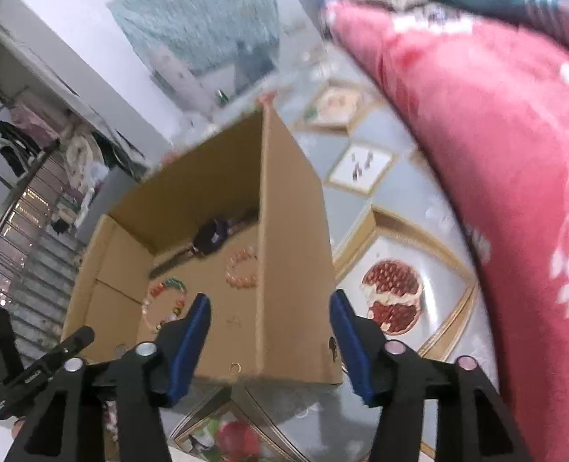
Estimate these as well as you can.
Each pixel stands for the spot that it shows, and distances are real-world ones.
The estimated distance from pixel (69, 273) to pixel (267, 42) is 9.2 feet.
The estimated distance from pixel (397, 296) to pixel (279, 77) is 1.8 feet.
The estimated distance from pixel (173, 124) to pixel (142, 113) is 1.1 feet.
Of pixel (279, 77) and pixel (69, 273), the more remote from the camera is pixel (69, 273).
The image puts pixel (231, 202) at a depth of 1.0 feet.
